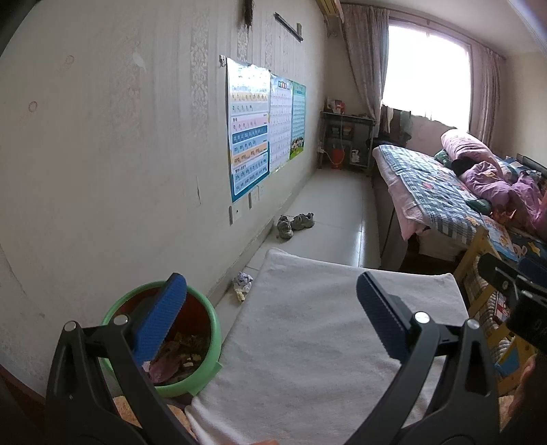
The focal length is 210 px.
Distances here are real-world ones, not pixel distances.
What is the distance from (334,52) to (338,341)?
10.023 feet

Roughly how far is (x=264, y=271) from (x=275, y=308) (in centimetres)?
10.3

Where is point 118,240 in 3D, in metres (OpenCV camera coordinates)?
(-0.359, 0.058, 0.392)

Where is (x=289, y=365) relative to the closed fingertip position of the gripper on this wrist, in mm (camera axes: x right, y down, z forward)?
(27, 205, 144)

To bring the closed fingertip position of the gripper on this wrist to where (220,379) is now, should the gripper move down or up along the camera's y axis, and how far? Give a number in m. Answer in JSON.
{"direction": "down", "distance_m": 0.219}

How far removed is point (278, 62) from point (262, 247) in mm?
1082

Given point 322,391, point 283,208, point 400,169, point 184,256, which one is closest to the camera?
point 322,391

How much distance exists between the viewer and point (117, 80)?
0.921 feet

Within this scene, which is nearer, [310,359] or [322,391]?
[322,391]

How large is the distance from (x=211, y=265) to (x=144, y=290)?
43.3 cm

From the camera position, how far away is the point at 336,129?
2.52 metres

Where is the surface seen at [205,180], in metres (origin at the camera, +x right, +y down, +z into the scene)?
(-0.222, -0.118, 0.674)

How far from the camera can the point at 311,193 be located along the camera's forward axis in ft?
6.25

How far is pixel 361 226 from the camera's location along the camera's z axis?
4.683 ft

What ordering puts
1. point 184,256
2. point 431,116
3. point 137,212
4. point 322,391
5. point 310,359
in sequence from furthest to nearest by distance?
point 431,116 > point 184,256 > point 137,212 > point 310,359 > point 322,391

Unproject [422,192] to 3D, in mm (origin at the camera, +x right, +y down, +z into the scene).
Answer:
(682, -103, 775)

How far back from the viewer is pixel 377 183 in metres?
1.79

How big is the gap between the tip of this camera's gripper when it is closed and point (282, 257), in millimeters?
379

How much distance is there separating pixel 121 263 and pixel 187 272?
28.1cm

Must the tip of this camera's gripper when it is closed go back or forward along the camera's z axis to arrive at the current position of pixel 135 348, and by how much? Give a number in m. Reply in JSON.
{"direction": "back", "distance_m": 0.074}

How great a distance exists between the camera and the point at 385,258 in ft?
3.12

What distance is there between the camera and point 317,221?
58.38 inches

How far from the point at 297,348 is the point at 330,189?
72.50 inches

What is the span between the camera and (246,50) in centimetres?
66.0

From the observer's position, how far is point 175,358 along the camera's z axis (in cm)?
35.2

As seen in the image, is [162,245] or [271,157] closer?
[162,245]

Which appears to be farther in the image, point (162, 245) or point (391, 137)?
point (391, 137)
